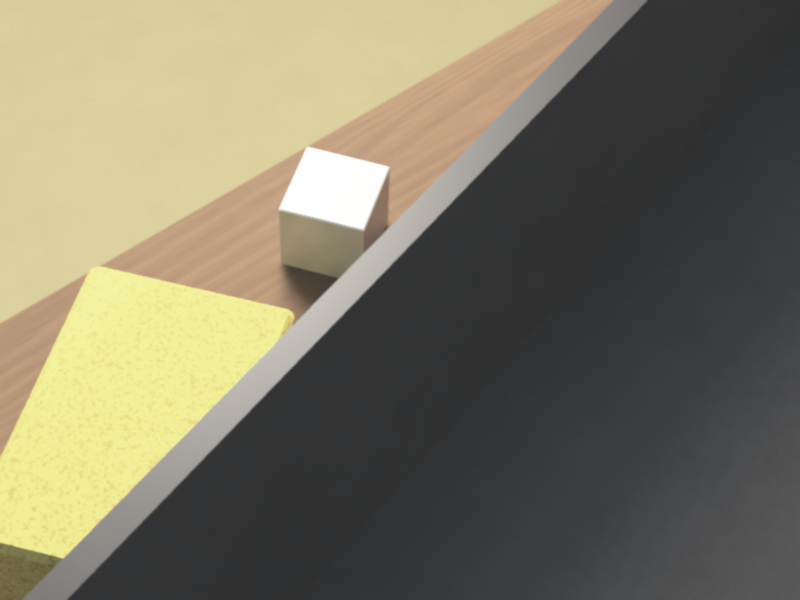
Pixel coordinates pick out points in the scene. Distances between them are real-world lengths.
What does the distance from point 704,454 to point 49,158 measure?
3.176 ft

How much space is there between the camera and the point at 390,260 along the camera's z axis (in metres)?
0.446

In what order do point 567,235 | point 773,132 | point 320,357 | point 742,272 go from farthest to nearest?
point 773,132 → point 742,272 → point 567,235 → point 320,357

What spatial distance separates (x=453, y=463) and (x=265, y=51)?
3.298 ft

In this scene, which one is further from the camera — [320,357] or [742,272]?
[742,272]

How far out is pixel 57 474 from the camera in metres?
0.498

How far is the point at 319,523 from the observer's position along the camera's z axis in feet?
1.637

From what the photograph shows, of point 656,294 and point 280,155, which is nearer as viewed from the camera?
point 656,294

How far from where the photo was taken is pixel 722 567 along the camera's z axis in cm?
52.9

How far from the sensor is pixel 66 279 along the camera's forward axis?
1.355 meters

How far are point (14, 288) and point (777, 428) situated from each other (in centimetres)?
89.1

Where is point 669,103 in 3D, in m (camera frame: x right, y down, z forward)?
(0.087, -0.064, 0.577)

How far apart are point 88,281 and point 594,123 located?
16.0cm

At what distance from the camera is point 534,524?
1.758 feet

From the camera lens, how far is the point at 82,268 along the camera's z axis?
1.362m

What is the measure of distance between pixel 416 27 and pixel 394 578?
1058 millimetres

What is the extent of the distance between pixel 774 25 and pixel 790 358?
0.132 metres

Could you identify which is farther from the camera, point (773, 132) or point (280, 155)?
point (280, 155)

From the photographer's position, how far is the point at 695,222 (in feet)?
2.002

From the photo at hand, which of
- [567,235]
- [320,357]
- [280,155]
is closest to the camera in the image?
[320,357]

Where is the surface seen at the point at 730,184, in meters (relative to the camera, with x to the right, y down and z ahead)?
(0.116, -0.040, 0.621)

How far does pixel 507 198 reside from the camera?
1.617 ft

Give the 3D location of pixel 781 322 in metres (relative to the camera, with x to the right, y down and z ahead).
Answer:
(0.126, 0.007, 0.585)
